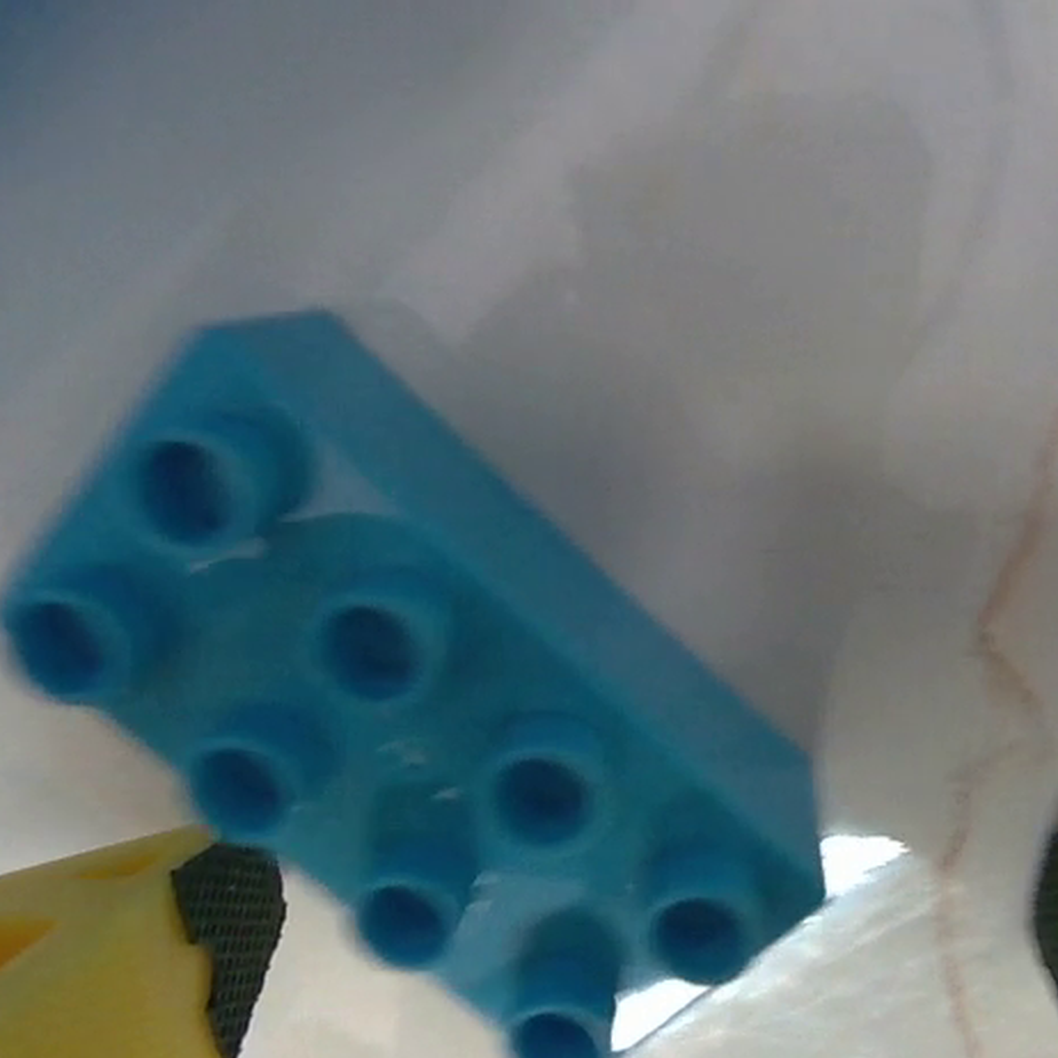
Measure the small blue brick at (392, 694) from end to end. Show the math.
Actual span ~ 5.9 cm
Endpoints: (119, 438), (703, 984)
Span in the image = sqrt((703 - 119)**2 + (984 - 438)**2) = 799 px
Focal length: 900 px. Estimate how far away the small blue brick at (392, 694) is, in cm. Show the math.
Distance = focal length * actual span / span in the image = 900 * 5.9 / 799 = 6.6 cm
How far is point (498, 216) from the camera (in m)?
0.073
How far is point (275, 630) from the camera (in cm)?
6.8
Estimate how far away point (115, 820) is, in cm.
9.6
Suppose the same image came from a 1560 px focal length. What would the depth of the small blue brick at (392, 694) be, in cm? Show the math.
Distance = focal length * actual span / span in the image = 1560 * 5.9 / 799 = 11.5 cm
